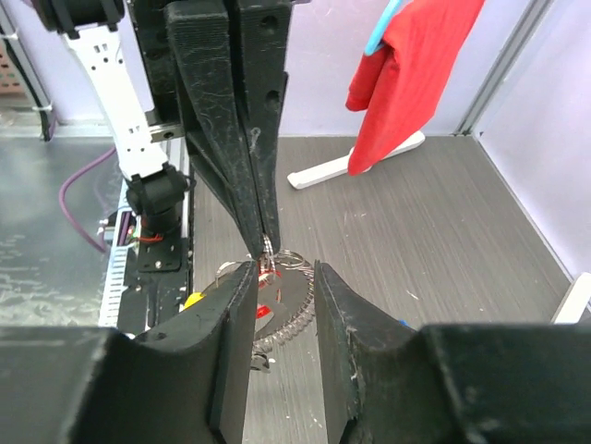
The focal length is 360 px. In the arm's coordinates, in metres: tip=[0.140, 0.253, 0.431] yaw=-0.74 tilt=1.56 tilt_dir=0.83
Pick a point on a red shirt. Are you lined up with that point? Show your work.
Red shirt: at (399, 82)
Where the gripper would land if it went straight down: (245, 442)
Offset right in the picture ~ 0.157 m
Offset up in the picture ~ 0.361 m
Picture right, in the arm's axes = (cos(yaw), sin(yaw)) = (cos(-0.74), sin(-0.74)) = (0.738, -0.674)
Picture up, in the arm's axes = (-sin(yaw), cos(yaw)) = (0.674, 0.738)
Move = offset right * picture right + offset up * picture up = 0.157 * (0.738, -0.674) + 0.361 * (0.674, 0.738) = (0.359, 0.161) m
Target = tip + move = (0.140, 0.253) + (0.359, 0.161) = (0.499, 0.414) m
Distance to move = sqrt(0.359**2 + 0.161**2) = 0.393 m
Lined up (within 0.02 m)? 0.393 >= 0.02, so no
